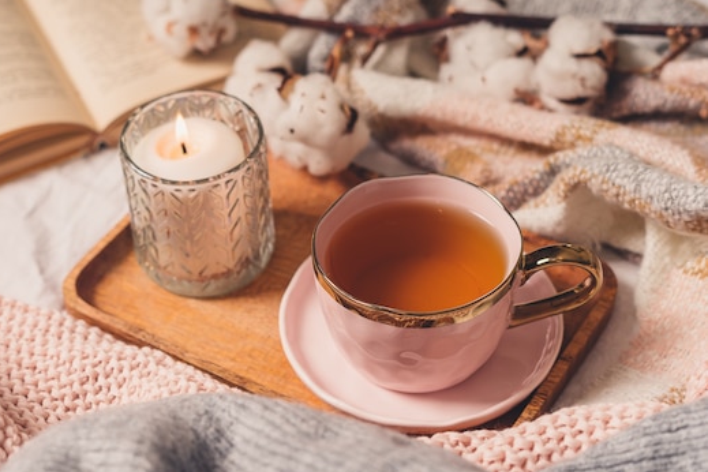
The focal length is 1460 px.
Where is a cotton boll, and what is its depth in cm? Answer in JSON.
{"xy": [188, 7], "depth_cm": 86.4}
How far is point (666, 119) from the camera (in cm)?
80.6
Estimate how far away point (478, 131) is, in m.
0.81
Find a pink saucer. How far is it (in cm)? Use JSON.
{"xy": [427, 407], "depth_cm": 67.5}
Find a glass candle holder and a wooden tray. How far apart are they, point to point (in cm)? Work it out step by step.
Glass candle holder: pixel (199, 191), depth ≈ 71.2 cm
Wooden tray: pixel (255, 307), depth ≈ 74.4 cm
Offset in the image plane ≈ 6.4 cm
Depth offset = 74.4 - 71.2 = 3.2 cm
Total distance = sqrt(offset in the image plane^2 + depth offset^2) = sqrt(6.4^2 + 3.2^2) = 7.2 cm
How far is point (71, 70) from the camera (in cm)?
91.1
